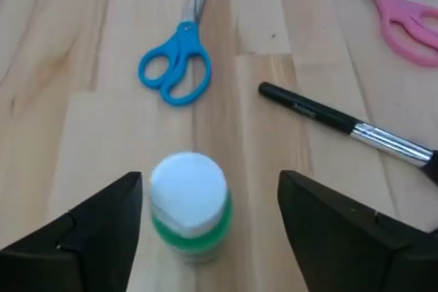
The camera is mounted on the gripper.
**Question:** on the wrist cam picture how far up or down is the cap at (189, 199) from where the fingers aim
Tell me briefly.
**Answer:** Looks like 3 millimeters down.

**Question:** Could you tell me how far to the left or right the cap at (189, 199) is from the fingers? Tell me briefly.
**Answer:** Roughly 9 millimeters left for the cap at (189, 199).

